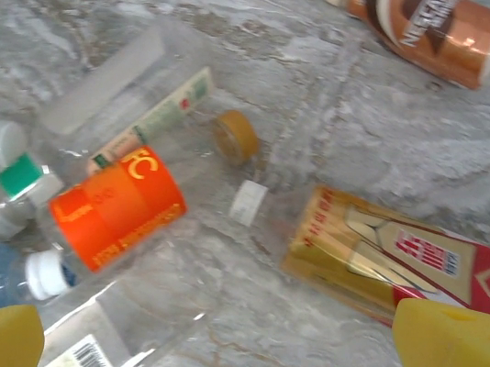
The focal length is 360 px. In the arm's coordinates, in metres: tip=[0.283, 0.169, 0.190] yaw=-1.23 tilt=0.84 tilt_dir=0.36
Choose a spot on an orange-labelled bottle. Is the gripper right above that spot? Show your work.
Orange-labelled bottle: at (116, 206)
Spot straight below the gripper: (223, 327)
Gap right in the picture ≈ -0.064 m
Gap up in the picture ≈ 0.070 m
Picture right, in the arm's axes = (cos(yaw), sin(yaw)) = (cos(-1.23), sin(-1.23)) = (0.334, -0.942)
Picture up, in the arm's axes = (-sin(yaw), cos(yaw)) = (0.942, 0.334)
Move = gap right * picture right + gap up * picture up = -0.064 * (0.334, -0.942) + 0.070 * (0.942, 0.334) = (0.045, 0.084) m
New position = tip + move = (0.283, 0.169) + (0.045, 0.084) = (0.328, 0.253) m
Distance to move = sqrt(0.045^2 + 0.084^2) = 0.095 m
Lined up (within 0.02 m)? 0.095 >= 0.02, so no
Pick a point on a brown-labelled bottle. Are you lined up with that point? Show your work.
Brown-labelled bottle: at (424, 23)
Spot straight below the gripper: (223, 327)
Gap right in the picture ≈ 0.171 m
Gap up in the picture ≈ 0.227 m
Picture right, in the arm's axes = (cos(yaw), sin(yaw)) = (cos(-1.23), sin(-1.23)) = (0.334, -0.942)
Picture up, in the arm's axes = (-sin(yaw), cos(yaw)) = (0.942, 0.334)
Move = gap right * picture right + gap up * picture up = 0.171 * (0.334, -0.942) + 0.227 * (0.942, 0.334) = (0.271, -0.085) m
New position = tip + move = (0.283, 0.169) + (0.271, -0.085) = (0.554, 0.084) m
Distance to move = sqrt(0.271^2 + (-0.085)^2) = 0.284 m
Lined up (within 0.02 m)? 0.284 >= 0.02, so no
